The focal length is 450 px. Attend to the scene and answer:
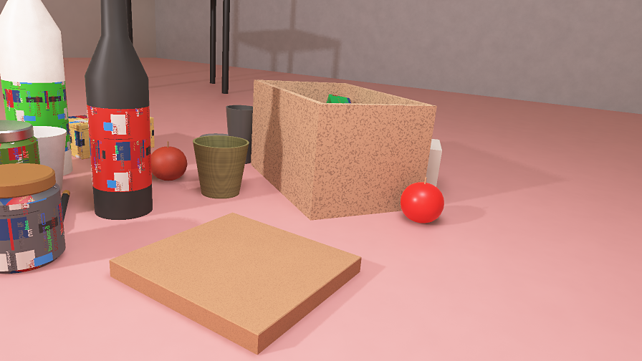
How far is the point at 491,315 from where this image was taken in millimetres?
459

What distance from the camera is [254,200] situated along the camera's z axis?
724 millimetres

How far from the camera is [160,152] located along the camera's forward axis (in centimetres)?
75.7

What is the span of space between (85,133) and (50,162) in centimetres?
21.1

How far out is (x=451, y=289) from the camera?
1.648 feet

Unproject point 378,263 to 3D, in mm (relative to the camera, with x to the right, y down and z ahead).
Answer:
(70, 101, 549)

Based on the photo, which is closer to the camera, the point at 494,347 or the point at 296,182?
the point at 494,347

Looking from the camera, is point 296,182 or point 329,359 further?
point 296,182

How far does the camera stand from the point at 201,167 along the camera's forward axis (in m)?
0.702

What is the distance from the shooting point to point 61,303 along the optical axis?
0.421m

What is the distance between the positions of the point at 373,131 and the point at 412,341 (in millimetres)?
334

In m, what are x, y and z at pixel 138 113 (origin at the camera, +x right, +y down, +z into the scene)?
(-0.236, -0.087, 0.585)

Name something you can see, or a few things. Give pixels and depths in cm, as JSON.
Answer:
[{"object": "cup", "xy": [220, 165], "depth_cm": 69.2}, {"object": "box", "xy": [238, 277], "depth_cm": 45.1}]

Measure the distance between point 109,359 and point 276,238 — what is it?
0.764 ft

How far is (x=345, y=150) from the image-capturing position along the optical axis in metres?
0.651

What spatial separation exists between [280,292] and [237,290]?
0.041 m

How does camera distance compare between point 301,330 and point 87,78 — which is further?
point 87,78

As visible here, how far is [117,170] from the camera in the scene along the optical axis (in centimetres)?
58.9
